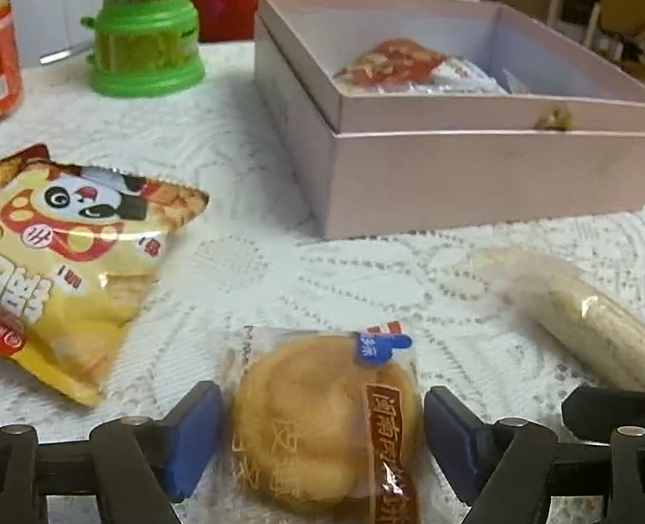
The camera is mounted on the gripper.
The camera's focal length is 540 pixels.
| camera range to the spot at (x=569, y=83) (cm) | 32.6 |
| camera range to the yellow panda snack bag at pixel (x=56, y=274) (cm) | 16.7 |
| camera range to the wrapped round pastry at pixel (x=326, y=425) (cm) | 13.4 |
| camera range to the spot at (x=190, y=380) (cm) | 17.2 |
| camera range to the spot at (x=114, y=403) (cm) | 16.2 |
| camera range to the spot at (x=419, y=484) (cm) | 12.7 |
